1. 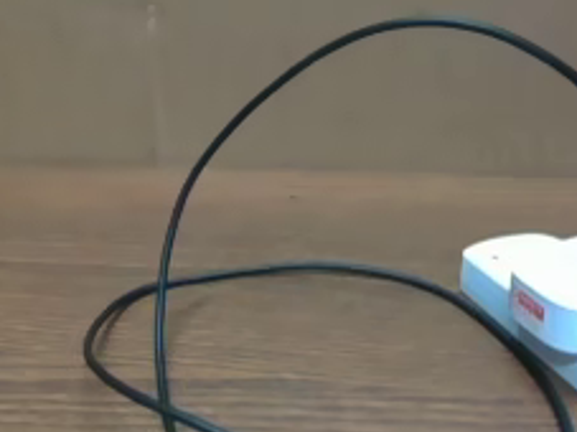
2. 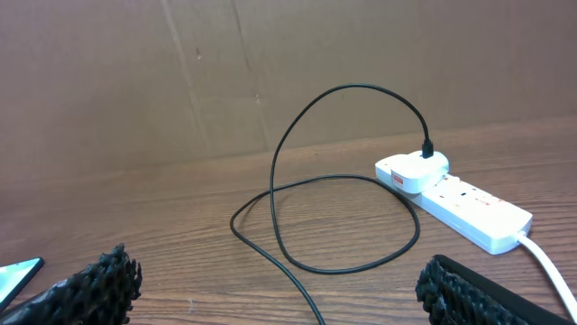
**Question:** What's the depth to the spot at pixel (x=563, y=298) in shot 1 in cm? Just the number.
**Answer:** 39.2

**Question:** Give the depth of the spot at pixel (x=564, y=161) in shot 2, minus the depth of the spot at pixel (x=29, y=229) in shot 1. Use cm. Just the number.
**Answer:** -14.2

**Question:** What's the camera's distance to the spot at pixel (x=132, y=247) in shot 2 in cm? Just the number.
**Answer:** 43.2

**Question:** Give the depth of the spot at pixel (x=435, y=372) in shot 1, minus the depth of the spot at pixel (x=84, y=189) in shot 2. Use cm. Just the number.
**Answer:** -25.3

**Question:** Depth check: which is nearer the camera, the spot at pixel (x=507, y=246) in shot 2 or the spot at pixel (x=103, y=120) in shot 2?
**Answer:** spot at pixel (x=507, y=246) in shot 2

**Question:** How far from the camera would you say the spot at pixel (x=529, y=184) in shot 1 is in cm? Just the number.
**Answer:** 61.7

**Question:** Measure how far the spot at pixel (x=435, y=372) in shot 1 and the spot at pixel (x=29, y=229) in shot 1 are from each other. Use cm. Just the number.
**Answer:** 28.9

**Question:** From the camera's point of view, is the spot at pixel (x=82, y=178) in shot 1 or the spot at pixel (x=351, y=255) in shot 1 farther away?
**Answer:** spot at pixel (x=82, y=178) in shot 1

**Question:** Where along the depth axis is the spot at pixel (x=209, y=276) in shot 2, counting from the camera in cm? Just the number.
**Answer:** 35.1

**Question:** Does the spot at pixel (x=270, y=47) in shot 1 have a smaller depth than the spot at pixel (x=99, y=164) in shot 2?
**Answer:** yes

